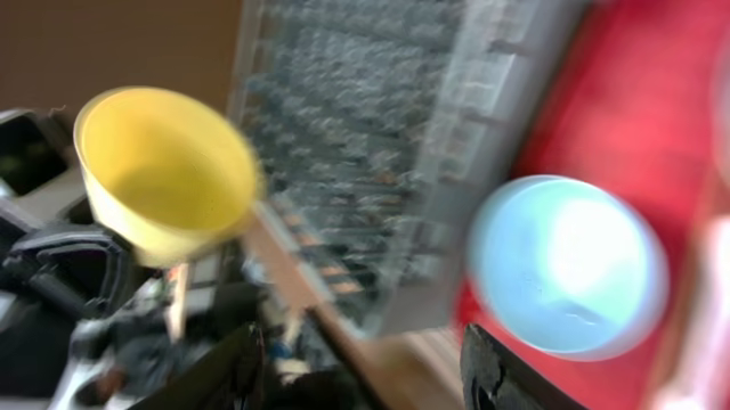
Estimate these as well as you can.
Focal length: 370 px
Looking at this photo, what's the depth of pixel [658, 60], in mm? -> 241 mm
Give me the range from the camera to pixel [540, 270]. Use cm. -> 30.2 cm
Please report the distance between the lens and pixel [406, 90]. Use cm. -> 40.9 cm
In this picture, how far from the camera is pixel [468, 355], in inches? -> 3.5 in
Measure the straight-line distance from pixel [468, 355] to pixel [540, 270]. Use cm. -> 24.5 cm
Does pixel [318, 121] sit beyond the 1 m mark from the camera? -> no
